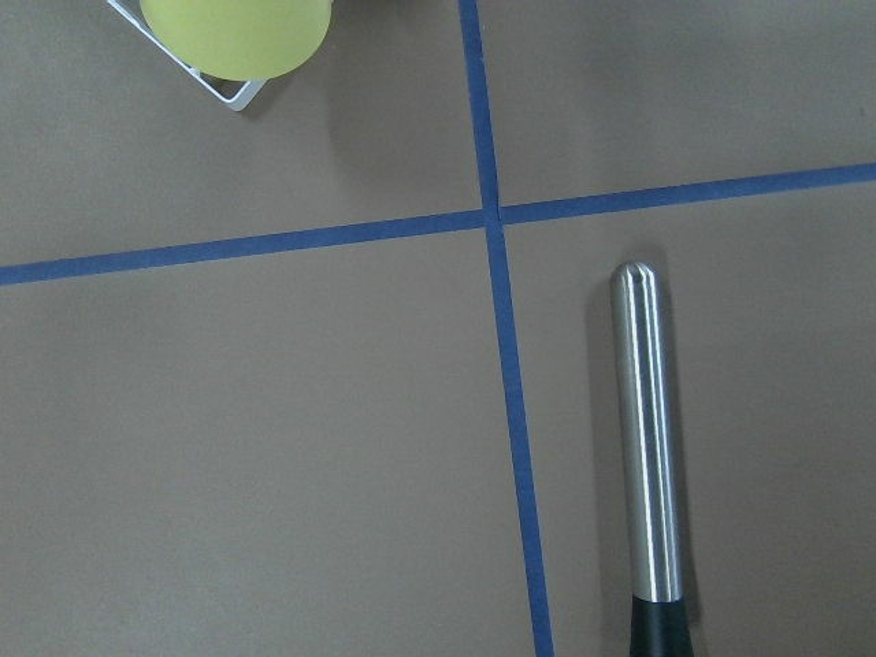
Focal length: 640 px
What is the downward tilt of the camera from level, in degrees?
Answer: 89 deg.
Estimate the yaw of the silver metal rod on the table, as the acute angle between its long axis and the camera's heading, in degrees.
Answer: 2 deg.
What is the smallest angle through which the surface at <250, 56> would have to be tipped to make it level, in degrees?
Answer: 67 deg.
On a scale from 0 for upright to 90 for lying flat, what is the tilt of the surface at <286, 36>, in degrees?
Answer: 16 deg.
